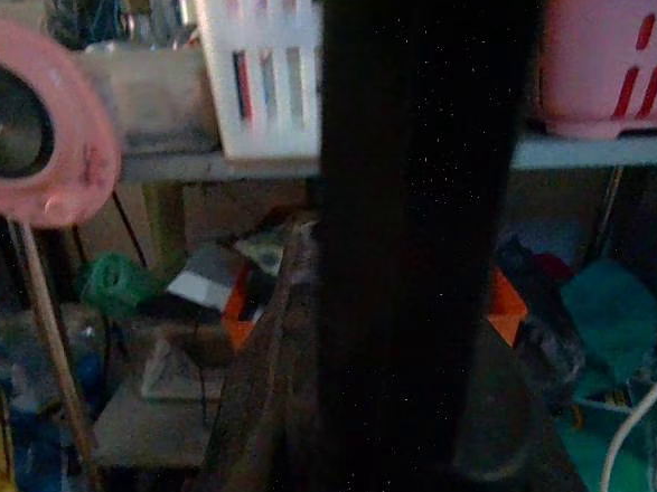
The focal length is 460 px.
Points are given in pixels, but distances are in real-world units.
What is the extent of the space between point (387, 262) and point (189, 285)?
55.6 centimetres

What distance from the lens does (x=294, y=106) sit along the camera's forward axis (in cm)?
35.8

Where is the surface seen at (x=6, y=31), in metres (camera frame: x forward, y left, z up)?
(0.340, 0.243, 0.162)

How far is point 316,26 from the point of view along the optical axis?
13.05 inches

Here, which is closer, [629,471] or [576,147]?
[576,147]

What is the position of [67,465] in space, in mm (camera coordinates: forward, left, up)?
(649, 371, -313)

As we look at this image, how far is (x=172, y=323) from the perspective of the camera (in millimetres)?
615

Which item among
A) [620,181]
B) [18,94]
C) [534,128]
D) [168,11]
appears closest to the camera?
[18,94]

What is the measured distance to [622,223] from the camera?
803 mm

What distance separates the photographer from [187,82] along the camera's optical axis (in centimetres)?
40.8

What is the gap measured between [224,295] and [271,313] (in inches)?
19.91

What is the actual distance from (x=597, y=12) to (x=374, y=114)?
0.406 m

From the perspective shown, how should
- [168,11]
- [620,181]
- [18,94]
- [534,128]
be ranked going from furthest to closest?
[620,181]
[168,11]
[534,128]
[18,94]

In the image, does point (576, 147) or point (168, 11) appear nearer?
point (576, 147)

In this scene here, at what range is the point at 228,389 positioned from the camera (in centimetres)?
6.7

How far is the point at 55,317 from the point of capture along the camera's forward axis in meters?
0.478

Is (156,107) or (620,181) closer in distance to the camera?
(156,107)

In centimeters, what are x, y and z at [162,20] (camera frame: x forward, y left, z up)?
(54.9, 20.2, 27.5)

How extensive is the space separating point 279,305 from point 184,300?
559 millimetres

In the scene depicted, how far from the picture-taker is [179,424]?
24.12 inches

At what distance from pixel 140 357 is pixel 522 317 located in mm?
514

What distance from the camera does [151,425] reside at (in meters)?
0.613

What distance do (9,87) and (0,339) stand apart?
398 millimetres
